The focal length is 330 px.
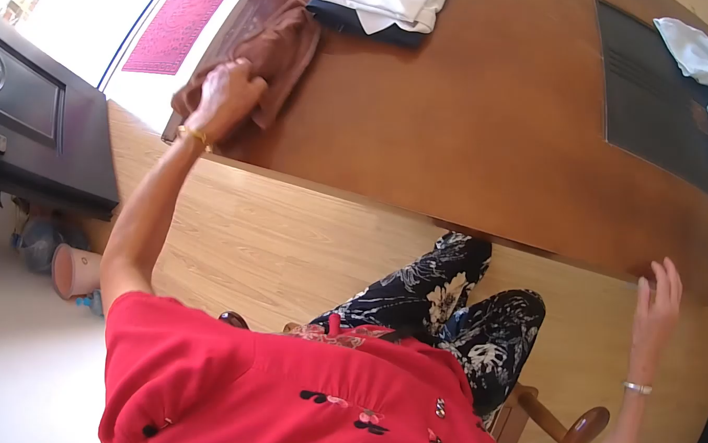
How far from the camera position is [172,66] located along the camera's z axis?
4.508 feet

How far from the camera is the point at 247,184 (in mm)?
1206

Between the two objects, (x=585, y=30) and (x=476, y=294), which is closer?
(x=585, y=30)

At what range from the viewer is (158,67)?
1401 mm

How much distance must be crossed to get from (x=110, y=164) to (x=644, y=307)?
223.4 centimetres

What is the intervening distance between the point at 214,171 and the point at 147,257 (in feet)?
3.463

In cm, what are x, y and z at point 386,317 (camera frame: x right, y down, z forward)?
(5.2, 15.8, 51.7)

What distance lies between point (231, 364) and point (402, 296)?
1.232ft

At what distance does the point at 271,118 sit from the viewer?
0.434 metres

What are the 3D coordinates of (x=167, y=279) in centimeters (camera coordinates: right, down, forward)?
(-74.9, 23.5, 113.2)

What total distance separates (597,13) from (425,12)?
14.99 inches

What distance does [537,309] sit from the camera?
0.556 m

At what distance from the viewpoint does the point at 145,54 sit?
1422mm

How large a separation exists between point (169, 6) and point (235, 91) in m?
1.999

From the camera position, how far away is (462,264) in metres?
0.567

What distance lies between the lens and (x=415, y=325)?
51.4 cm

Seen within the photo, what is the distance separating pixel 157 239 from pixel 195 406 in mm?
220

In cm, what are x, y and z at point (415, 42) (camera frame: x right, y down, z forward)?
(8.5, -25.9, 41.4)

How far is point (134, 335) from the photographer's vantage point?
19.4 centimetres
